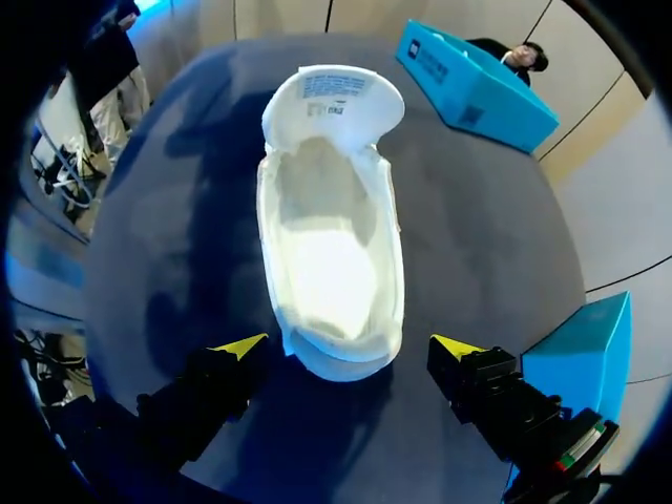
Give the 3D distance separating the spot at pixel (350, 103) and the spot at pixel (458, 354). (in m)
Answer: ~0.135 metres
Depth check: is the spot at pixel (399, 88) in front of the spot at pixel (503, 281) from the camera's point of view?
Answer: No
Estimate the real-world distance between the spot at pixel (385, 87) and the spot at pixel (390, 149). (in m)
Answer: ~0.218 metres
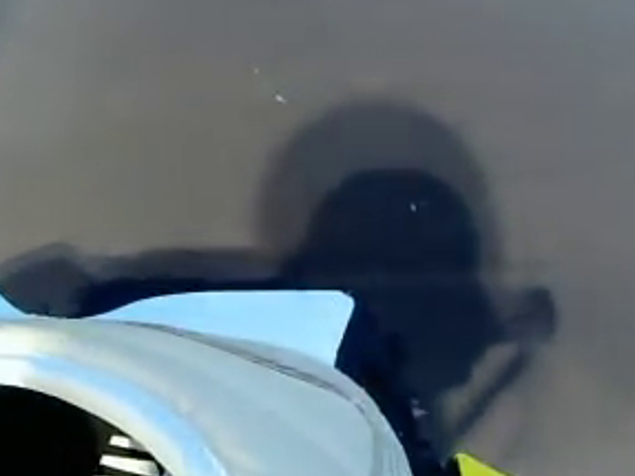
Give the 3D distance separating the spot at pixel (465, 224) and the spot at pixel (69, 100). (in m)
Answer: ~0.213 metres
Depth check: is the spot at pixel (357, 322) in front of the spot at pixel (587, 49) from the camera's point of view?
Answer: Yes
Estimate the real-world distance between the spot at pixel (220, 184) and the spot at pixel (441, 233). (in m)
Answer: ~0.099 metres
